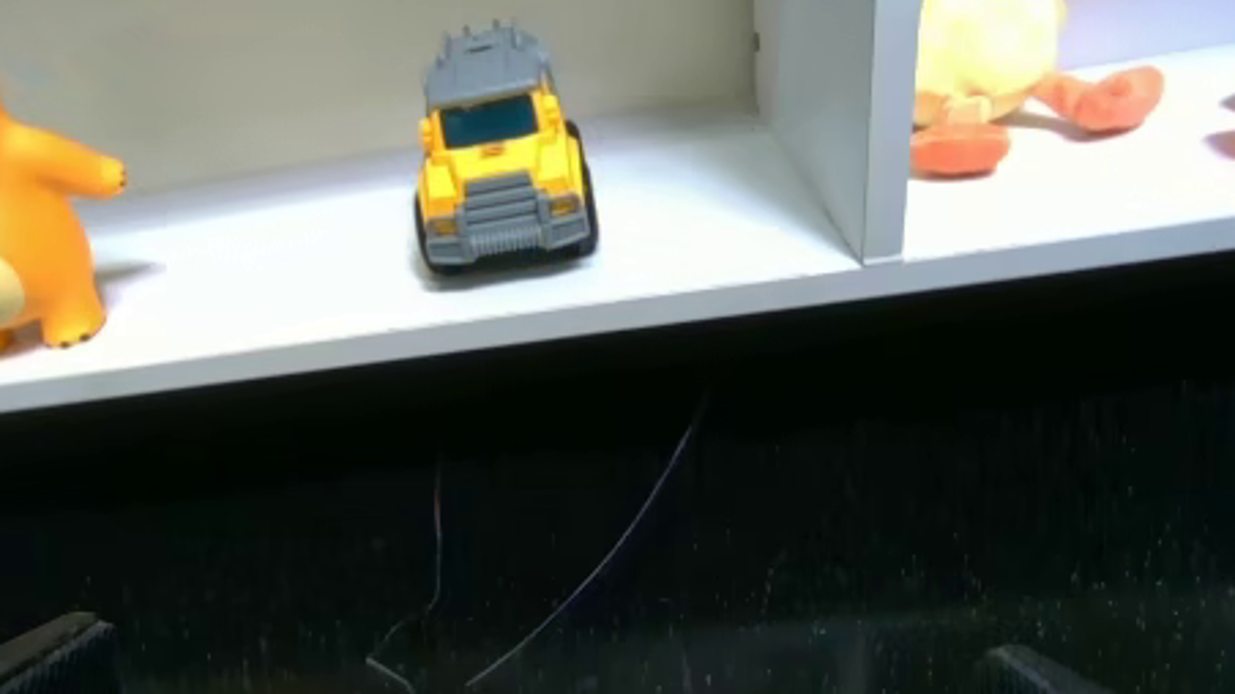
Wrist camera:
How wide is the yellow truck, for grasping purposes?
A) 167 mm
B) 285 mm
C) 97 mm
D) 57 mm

D) 57 mm

